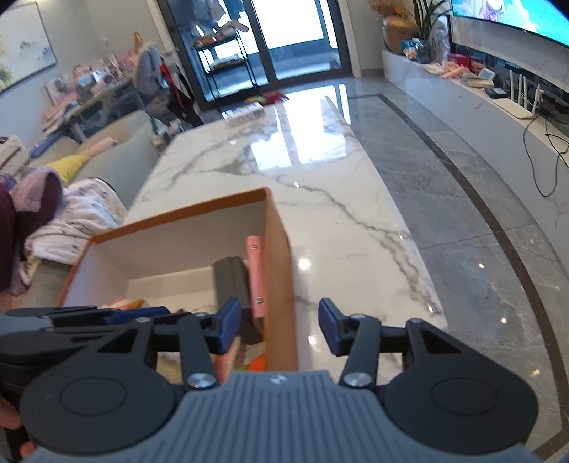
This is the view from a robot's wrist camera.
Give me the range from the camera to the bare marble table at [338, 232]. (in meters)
0.379 m
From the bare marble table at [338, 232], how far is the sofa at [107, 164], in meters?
1.212 m
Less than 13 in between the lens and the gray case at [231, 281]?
Yes
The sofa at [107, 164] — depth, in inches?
41.9 in
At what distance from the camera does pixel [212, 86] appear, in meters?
2.408 m
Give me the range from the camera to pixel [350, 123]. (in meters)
1.533 m
